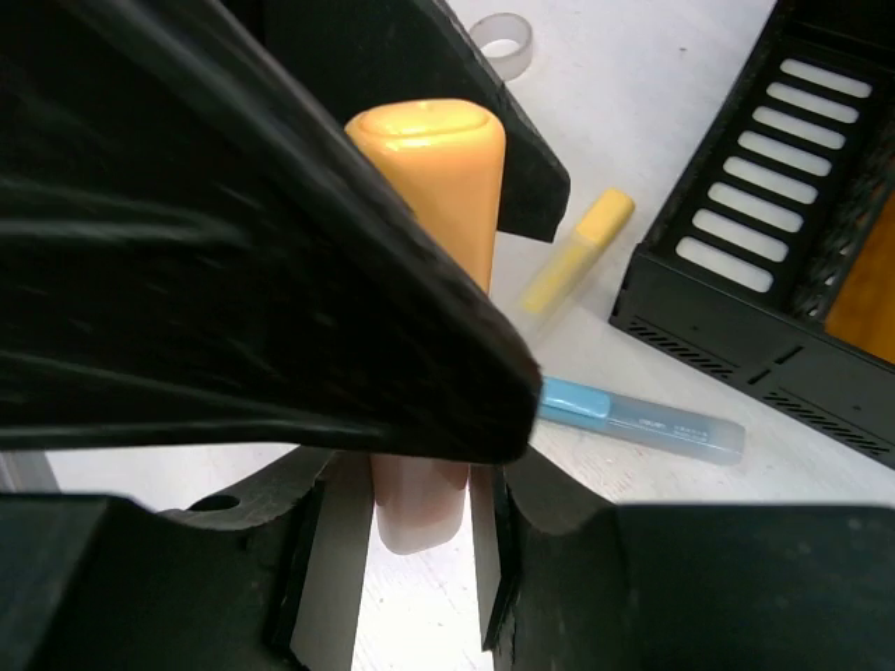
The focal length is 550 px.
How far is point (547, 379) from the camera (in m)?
0.317
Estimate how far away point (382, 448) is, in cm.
6.6
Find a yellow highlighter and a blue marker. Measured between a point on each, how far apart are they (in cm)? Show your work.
Yellow highlighter: at (581, 250), depth ≈ 34.1 cm
Blue marker: at (643, 421), depth ≈ 30.1 cm
Difference across the image ≈ 10.4 cm
Depth difference = 34.1 − 30.1 = 4.0 cm
Distance = √(difference across the image² + depth difference²) = √(10.4² + 4.0²) = 11.1 cm
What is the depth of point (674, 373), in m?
0.323
